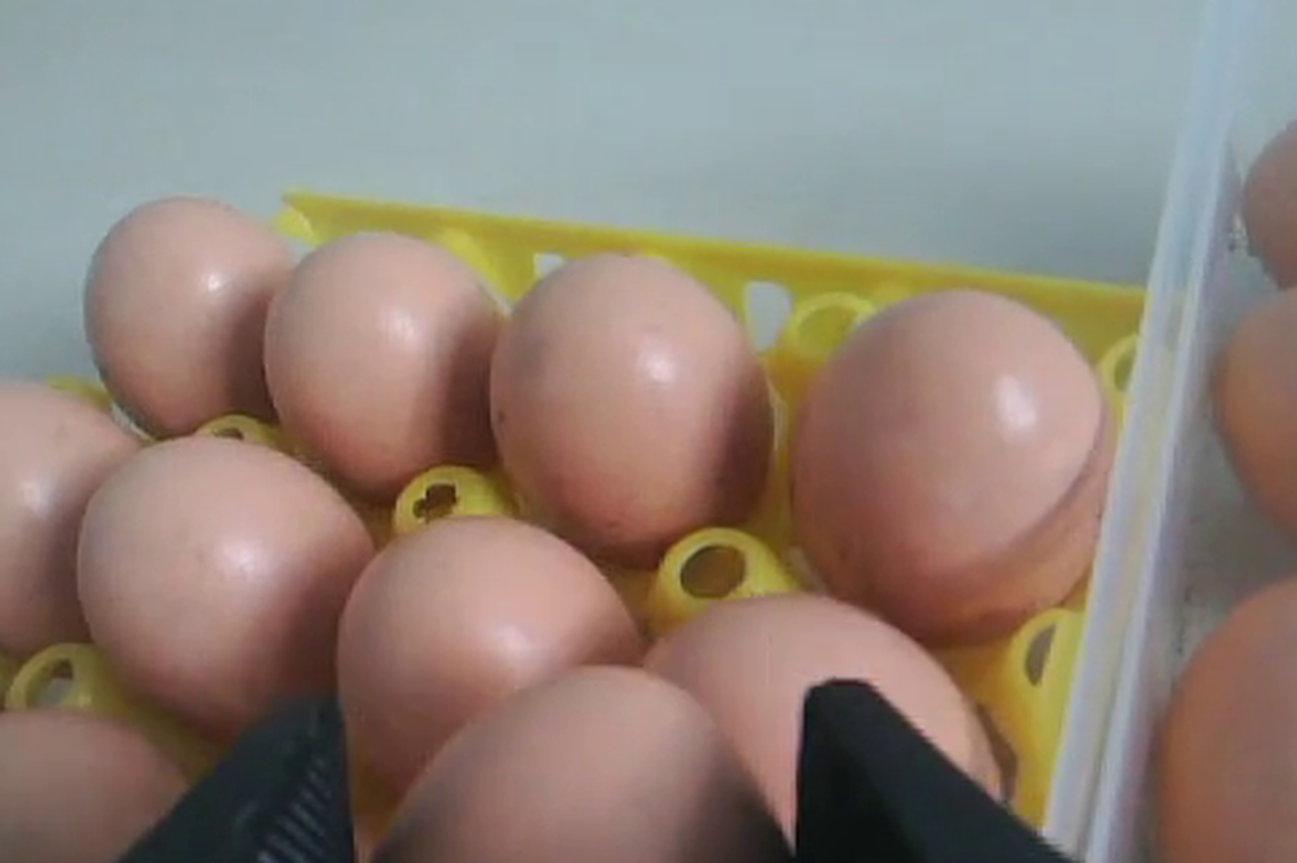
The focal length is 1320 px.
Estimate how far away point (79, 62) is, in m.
0.448
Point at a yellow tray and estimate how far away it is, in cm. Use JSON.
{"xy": [1014, 692], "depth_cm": 16.3}
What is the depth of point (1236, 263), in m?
0.215
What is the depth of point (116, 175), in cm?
39.5
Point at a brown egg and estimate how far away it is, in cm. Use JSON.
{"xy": [631, 403], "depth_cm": 18.5}
